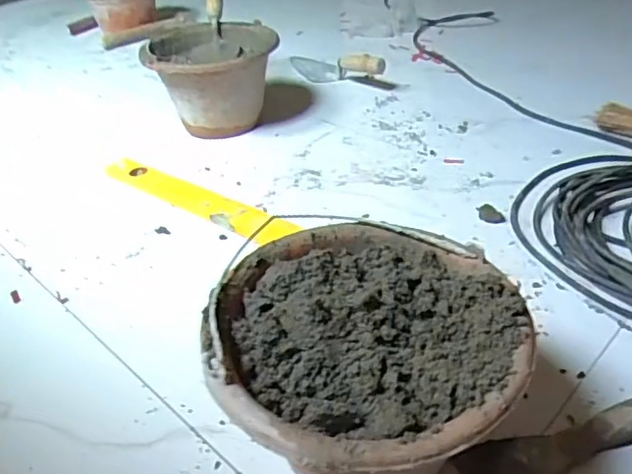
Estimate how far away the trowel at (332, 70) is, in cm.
131.6
